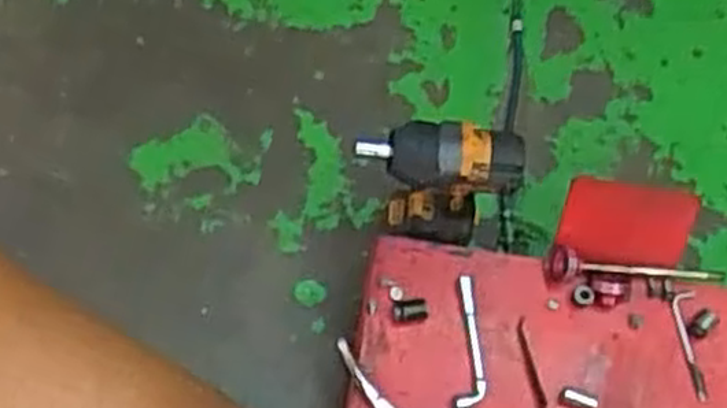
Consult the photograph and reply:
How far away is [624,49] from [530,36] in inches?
5.77

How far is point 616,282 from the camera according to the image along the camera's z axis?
1.197m

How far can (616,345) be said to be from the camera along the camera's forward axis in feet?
3.874

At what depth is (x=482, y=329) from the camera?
1.172 metres

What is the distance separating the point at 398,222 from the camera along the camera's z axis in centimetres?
131.1

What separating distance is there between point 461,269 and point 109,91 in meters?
0.618

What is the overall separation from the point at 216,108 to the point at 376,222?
0.300 meters

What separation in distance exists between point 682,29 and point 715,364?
1.894 feet

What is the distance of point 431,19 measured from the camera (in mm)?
1565

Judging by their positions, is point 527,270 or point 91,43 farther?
point 91,43

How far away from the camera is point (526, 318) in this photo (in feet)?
3.834

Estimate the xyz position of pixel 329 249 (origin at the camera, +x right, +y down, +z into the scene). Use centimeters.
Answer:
(-4.6, 6.3, 135.6)

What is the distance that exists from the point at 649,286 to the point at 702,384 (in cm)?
12.8

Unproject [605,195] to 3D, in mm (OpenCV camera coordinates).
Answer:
(287, -11, 1174)

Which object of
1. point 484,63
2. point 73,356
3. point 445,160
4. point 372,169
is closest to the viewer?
point 73,356

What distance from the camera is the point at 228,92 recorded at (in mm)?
1461

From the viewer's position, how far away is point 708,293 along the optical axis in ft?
3.955

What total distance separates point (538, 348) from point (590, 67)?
0.511 meters

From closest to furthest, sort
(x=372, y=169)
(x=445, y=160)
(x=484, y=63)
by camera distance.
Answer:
(x=445, y=160), (x=372, y=169), (x=484, y=63)

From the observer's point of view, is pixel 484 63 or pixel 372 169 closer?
pixel 372 169

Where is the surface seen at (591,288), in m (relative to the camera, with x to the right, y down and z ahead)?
(0.274, 0.101, 1.193)

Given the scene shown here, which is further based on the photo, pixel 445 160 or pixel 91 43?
pixel 91 43

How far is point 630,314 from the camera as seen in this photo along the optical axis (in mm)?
1189
